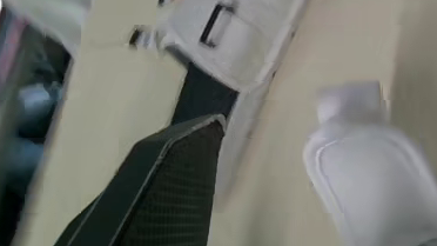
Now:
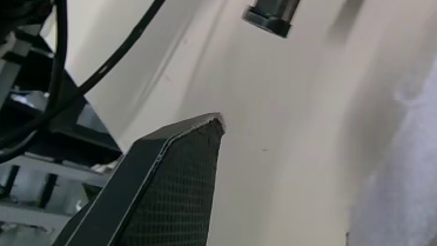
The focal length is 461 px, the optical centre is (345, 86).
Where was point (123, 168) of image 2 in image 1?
on the gripper
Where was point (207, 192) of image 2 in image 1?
on the gripper
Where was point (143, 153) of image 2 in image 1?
on the gripper
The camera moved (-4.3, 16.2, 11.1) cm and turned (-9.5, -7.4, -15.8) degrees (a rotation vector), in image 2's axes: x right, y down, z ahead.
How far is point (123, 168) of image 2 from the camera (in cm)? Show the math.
Same point in image 1: it moves with the camera, so can't triangulate
Estimated depth ≈ 7.1 cm
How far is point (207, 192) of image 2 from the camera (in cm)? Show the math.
Same point in image 1: it moves with the camera, so can't triangulate
Estimated depth ≈ 8.8 cm
